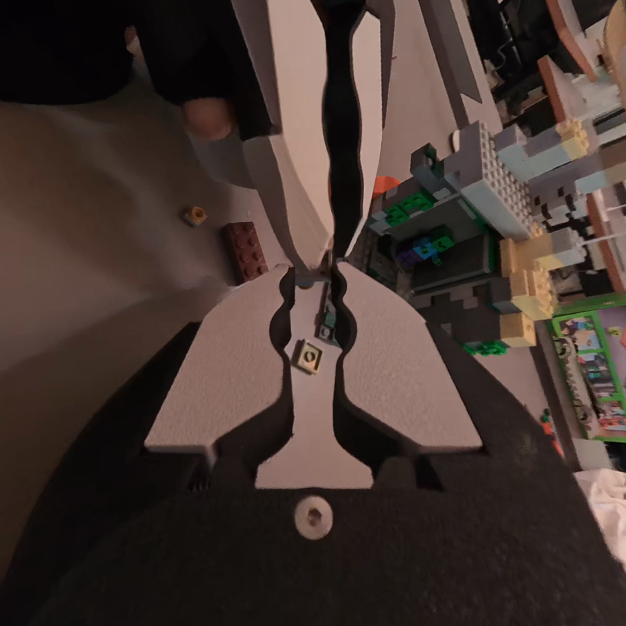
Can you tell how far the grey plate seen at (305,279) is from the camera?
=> 13.6 centimetres.
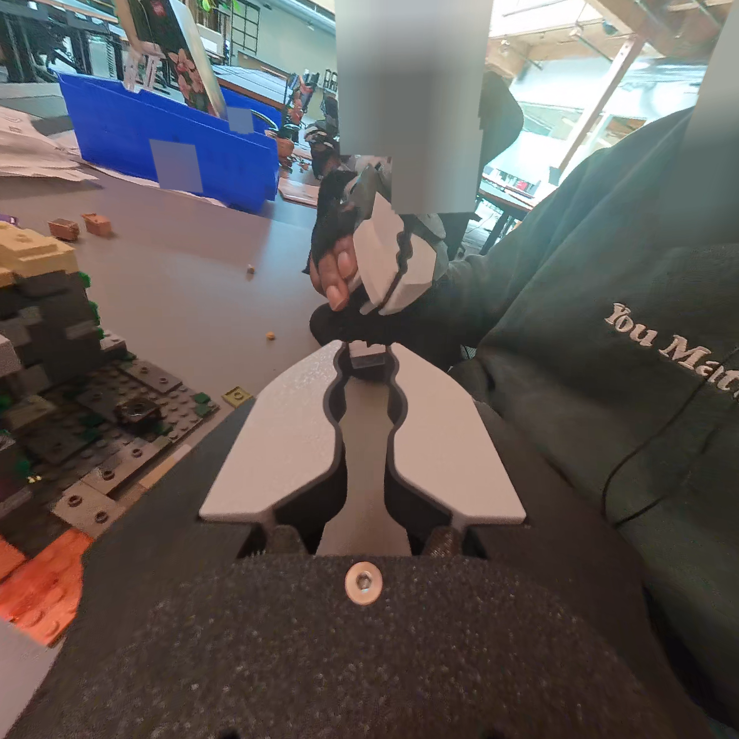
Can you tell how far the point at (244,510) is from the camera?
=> 6.3 centimetres.
